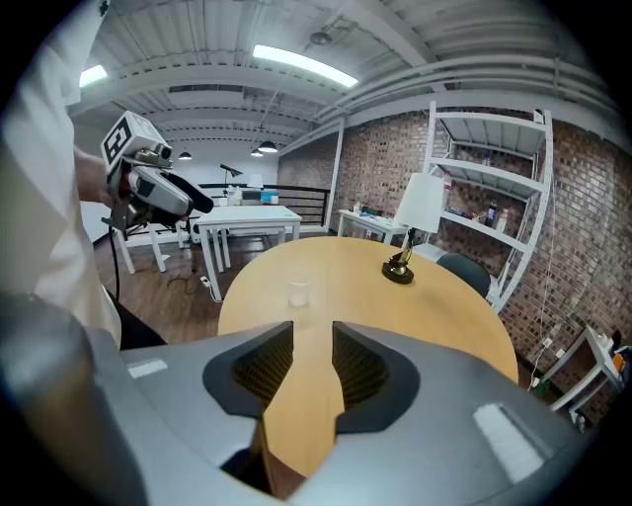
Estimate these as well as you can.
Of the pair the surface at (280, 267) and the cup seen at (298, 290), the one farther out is the surface at (280, 267).
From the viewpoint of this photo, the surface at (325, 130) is 128.3 inches away.
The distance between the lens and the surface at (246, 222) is 38.7 inches.
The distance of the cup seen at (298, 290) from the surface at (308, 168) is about 181.5 inches.
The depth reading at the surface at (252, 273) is 18.2 inches.
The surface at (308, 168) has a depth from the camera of 163.6 inches.
